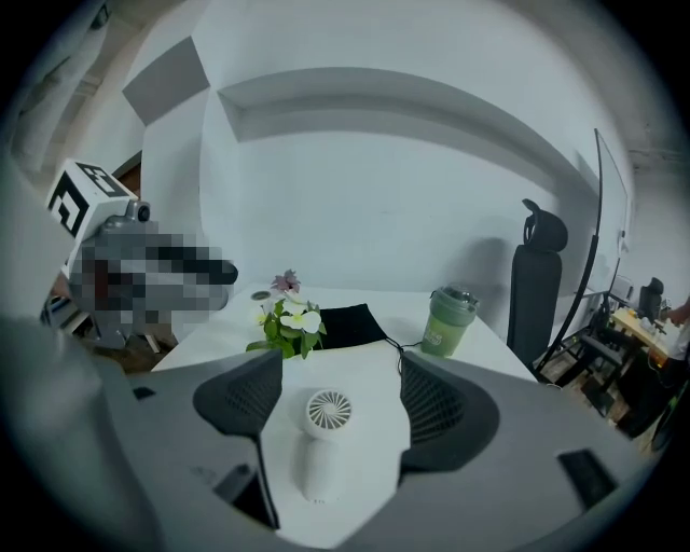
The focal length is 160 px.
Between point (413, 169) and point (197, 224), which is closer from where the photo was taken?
point (197, 224)

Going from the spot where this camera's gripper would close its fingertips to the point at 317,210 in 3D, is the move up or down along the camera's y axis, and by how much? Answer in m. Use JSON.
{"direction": "up", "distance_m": 0.280}

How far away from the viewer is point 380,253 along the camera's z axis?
0.611 meters

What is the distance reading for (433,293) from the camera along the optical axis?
294 mm

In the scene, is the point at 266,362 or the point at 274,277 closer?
the point at 266,362

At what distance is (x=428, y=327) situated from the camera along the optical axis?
11.70 inches

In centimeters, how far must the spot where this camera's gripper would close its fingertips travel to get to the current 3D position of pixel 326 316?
32.5

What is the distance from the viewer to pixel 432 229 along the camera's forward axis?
572 millimetres

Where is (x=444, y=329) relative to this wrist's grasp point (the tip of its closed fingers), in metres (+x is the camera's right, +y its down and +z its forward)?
(0.188, 0.048, 0.151)

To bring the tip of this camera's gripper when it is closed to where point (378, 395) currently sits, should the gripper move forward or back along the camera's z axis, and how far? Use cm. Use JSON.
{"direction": "forward", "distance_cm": 11.9}

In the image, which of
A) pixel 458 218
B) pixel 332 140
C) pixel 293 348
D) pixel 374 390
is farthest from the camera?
pixel 458 218

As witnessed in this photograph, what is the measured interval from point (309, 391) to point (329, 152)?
0.670 m

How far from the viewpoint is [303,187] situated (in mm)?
535

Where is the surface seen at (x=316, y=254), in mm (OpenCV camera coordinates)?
(-108, -71, 619)

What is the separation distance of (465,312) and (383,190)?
47.5 cm

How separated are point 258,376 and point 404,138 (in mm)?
712

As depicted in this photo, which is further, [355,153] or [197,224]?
[355,153]

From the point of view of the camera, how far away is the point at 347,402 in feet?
0.582

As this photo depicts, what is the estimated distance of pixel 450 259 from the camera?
0.608 metres

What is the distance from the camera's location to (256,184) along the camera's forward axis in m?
0.530

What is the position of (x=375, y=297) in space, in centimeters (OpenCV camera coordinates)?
(10.8, 8.2, 54.9)

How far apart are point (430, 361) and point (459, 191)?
708mm

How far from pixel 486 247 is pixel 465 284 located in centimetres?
19.3

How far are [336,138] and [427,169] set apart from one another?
13.55 inches

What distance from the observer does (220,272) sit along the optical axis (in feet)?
0.526

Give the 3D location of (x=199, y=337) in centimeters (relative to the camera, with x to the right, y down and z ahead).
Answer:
(-34.0, 15.3, 29.3)

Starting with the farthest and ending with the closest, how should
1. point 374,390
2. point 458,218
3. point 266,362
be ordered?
point 458,218, point 374,390, point 266,362
